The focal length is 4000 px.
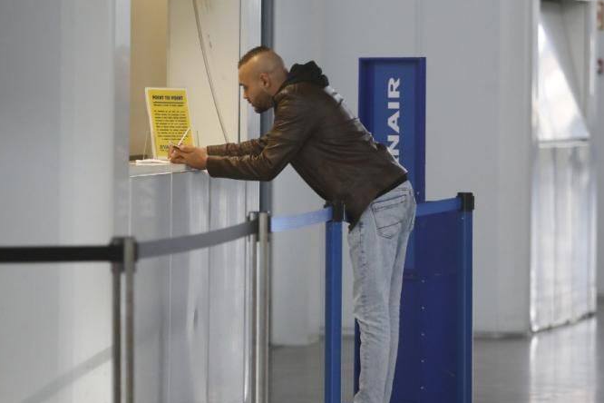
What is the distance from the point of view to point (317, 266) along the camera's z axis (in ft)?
83.5

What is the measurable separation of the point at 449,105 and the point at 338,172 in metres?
9.19

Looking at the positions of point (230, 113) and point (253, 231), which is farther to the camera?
point (230, 113)

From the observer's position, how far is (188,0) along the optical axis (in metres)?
18.3

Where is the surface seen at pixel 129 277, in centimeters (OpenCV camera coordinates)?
(-48, 21, 1107)

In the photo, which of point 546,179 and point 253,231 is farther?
point 546,179

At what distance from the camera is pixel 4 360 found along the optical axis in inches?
628

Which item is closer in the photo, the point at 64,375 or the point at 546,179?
the point at 64,375

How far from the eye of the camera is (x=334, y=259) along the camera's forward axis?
15919 mm

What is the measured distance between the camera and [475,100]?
25836 millimetres

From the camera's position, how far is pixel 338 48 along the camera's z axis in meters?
25.7

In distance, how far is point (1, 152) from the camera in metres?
15.9

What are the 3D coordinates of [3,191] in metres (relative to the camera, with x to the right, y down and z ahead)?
(-1.19, -0.04, 15.92)

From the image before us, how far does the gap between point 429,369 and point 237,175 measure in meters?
2.35

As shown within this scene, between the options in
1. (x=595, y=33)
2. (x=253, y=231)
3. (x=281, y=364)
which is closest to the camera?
(x=253, y=231)

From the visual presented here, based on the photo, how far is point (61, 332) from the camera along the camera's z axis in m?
15.9

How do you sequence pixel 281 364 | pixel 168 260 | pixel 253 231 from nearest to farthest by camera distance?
pixel 253 231
pixel 168 260
pixel 281 364

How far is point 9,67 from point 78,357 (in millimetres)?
1188

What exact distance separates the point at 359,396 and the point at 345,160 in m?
1.13

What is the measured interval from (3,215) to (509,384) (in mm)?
6095

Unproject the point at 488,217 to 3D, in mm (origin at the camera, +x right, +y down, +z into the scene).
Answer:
(1209, 103, 25924)

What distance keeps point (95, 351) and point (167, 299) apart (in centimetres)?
92

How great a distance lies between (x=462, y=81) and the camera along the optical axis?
25820 mm
